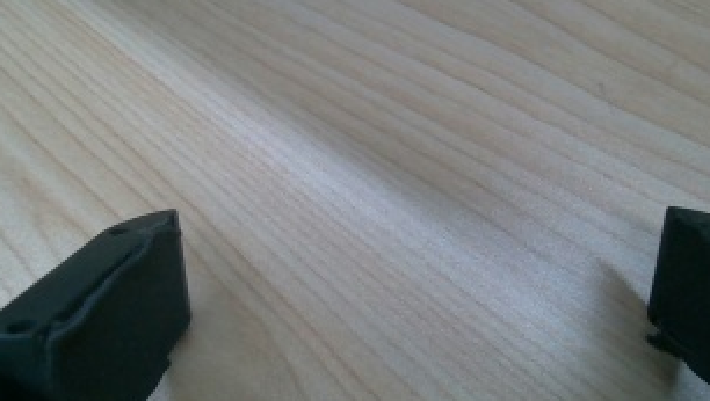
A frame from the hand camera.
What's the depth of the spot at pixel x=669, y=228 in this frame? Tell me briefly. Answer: Maybe 8.2cm.
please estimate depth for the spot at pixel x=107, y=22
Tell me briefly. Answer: Around 15.4cm.
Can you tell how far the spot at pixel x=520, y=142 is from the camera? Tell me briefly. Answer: Around 12.7cm.
